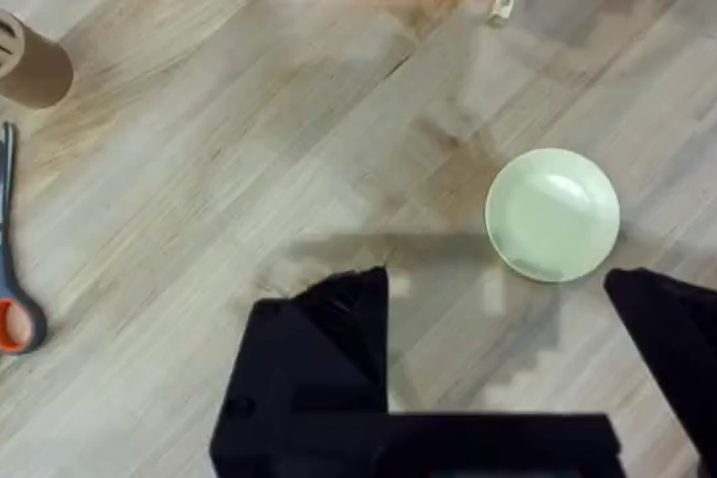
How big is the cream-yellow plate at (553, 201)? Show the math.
Real size ≈ 11.3 cm
Edge pixels: (485, 215), (619, 215)
Size in pixels = 619 − 485 = 134 px
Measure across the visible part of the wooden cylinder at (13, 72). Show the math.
Real size ≈ 5.7 cm
Edge pixels: (3, 96), (32, 32)
Size in pixels = √((32 − 3)² + (96 − 32)²) = 70 px
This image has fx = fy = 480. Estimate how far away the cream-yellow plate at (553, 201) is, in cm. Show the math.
Depth = focal length × real size / size in pixels = 480 × 11.3 / 134 = 40.5 cm
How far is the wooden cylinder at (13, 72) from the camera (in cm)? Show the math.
Depth = focal length × real size / size in pixels = 480 × 5.7 / 70 = 39.1 cm
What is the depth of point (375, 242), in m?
0.41
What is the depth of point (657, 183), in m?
0.42
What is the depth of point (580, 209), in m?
0.41
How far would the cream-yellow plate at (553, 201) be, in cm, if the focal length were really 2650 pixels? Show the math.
Depth = focal length × real size / size in pixels = 2650 × 11.3 / 134 = 223.5 cm
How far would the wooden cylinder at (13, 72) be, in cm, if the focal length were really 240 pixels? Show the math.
Depth = focal length × real size / size in pixels = 240 × 5.7 / 70 = 19.5 cm
